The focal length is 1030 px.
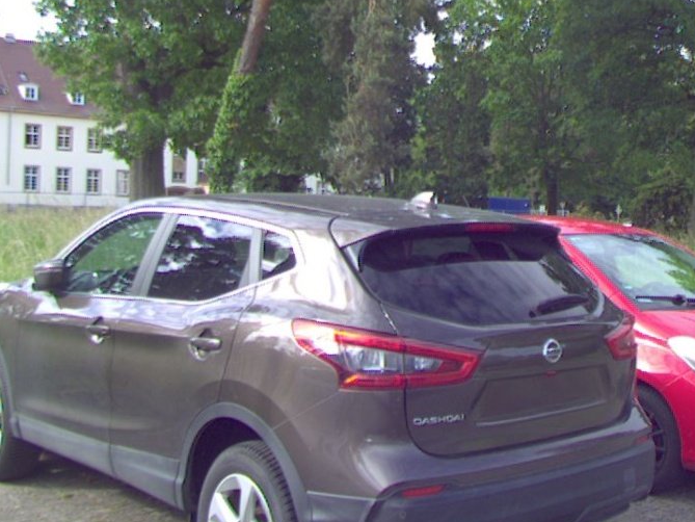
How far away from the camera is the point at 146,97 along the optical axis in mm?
31910

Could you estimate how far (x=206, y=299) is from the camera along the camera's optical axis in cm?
434

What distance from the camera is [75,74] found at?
34.5 m

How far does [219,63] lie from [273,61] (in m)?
3.12

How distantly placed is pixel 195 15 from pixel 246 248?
90.2ft

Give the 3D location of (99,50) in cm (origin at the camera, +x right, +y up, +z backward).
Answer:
(-724, 600, -3087)

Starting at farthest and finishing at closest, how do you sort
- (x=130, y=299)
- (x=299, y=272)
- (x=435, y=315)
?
(x=130, y=299), (x=299, y=272), (x=435, y=315)

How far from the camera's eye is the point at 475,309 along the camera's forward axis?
12.1ft

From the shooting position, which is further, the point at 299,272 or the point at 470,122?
the point at 470,122

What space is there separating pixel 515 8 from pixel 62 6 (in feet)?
101

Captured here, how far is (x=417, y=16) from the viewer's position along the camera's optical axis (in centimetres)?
2693

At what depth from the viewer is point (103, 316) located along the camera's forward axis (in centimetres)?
489

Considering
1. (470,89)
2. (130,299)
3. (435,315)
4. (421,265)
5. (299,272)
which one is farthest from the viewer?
(470,89)

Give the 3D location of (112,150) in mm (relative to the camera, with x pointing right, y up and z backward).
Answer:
(-6866, 3183, -31033)

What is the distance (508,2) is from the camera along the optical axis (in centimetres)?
5682

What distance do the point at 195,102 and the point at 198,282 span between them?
26730 mm

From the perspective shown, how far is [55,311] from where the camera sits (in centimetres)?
538

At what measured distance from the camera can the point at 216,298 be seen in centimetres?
426

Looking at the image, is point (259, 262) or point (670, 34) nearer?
point (259, 262)

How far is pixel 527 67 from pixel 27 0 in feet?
91.5

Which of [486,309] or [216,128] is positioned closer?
[486,309]

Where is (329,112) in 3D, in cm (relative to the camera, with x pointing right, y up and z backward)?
(-51, 447, -3221)

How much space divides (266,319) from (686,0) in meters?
29.3
